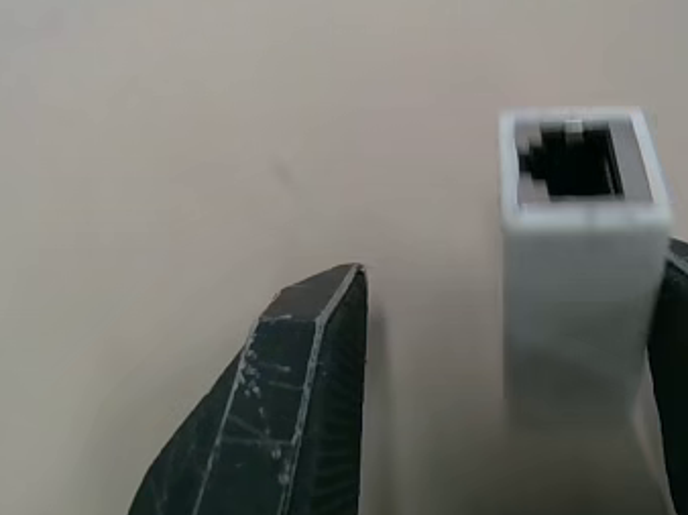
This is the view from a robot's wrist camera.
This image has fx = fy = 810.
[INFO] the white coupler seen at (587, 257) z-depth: 8.3 centimetres
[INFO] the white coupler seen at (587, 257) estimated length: 3.8 centimetres
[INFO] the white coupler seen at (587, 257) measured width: 1.7 centimetres
